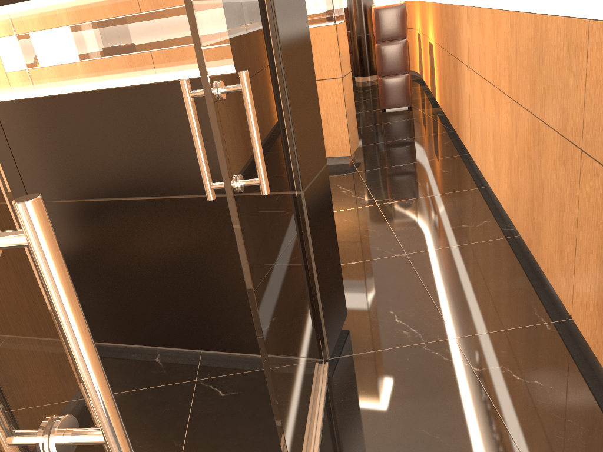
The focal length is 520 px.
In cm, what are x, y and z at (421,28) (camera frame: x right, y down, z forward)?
(209, -344, 909)

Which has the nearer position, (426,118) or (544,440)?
(544,440)

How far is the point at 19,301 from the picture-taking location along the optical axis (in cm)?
54

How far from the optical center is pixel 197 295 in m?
2.64

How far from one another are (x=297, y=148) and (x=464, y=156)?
3668 millimetres

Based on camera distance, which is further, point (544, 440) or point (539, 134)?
point (539, 134)

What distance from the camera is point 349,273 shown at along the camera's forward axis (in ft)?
11.3

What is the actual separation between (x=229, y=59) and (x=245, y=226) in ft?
1.46

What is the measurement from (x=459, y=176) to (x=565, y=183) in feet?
8.02

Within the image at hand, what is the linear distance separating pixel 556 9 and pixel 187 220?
1.94 meters

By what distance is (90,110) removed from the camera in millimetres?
2375

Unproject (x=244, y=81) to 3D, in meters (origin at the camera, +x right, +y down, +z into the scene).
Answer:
(-0.14, -0.35, 1.26)

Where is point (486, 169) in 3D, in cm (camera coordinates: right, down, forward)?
(152, -46, 430)

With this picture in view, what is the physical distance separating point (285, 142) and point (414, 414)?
127 centimetres

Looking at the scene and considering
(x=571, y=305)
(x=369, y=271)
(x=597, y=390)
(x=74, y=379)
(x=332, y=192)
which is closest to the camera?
(x=74, y=379)

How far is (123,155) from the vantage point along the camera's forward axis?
242cm

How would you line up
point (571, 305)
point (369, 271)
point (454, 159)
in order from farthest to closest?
point (454, 159) → point (369, 271) → point (571, 305)

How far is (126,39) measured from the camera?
2.18 meters

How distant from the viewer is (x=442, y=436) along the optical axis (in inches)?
82.3

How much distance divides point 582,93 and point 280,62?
123 centimetres

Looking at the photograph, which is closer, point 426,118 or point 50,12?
point 50,12

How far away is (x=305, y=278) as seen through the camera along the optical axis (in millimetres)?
2252

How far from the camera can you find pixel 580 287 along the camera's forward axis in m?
2.34
